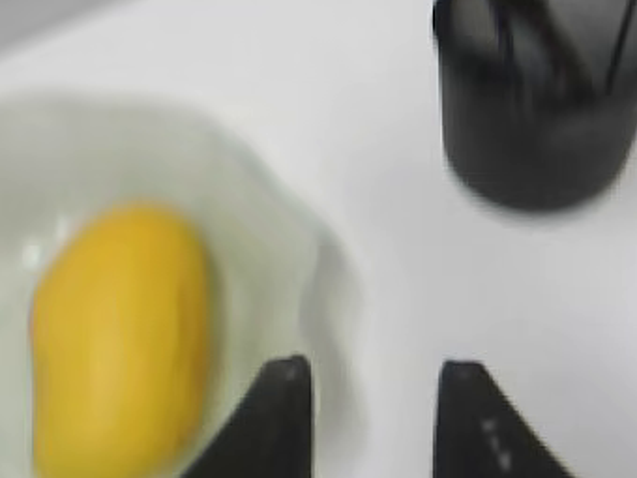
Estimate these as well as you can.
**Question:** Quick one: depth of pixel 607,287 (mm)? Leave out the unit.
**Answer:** 356

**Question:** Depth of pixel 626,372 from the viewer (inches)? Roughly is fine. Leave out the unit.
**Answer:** 13

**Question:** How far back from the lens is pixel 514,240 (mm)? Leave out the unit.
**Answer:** 368

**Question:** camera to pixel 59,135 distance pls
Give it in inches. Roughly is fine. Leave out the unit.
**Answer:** 15

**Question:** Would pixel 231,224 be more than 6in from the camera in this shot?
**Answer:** Yes

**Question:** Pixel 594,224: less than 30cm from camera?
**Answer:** No

